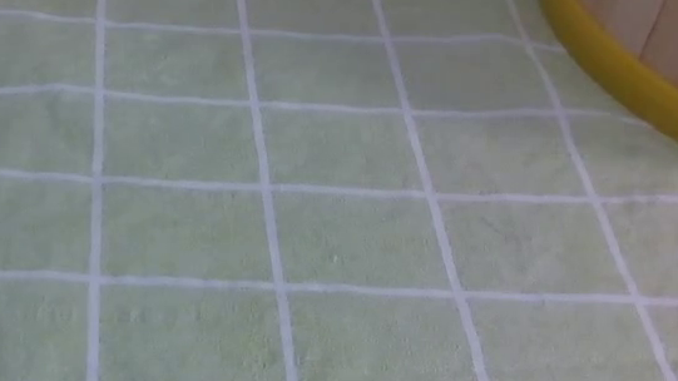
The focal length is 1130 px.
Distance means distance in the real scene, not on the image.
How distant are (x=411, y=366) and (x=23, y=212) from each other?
10.9 centimetres

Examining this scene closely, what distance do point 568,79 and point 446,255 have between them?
4.01 inches

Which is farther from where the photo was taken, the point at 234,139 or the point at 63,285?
the point at 234,139

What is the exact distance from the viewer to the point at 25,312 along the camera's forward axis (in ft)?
0.874

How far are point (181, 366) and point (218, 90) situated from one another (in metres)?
0.113

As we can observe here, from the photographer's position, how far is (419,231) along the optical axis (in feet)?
1.046

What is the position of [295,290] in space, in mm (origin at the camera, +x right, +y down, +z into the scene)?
(-11, 25, 291)

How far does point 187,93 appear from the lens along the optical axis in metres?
0.347

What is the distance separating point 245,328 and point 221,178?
5.8 cm

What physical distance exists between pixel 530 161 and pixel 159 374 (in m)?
0.143

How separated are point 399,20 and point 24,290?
179 mm

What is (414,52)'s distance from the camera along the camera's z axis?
386 mm

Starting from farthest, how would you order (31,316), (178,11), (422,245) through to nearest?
(178,11)
(422,245)
(31,316)

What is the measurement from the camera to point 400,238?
0.315m

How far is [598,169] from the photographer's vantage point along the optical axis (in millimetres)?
355

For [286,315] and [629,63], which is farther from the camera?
[629,63]

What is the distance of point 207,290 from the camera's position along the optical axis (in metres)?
0.285

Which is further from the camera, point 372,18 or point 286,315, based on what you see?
point 372,18

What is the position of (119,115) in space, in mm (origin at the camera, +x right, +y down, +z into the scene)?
(-64, -22, 332)

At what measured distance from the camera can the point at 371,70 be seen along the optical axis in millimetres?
373

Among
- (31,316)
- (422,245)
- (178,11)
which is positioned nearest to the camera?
(31,316)

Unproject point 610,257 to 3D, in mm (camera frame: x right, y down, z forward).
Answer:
(73, 19, 325)

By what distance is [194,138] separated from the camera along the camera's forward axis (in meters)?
0.331
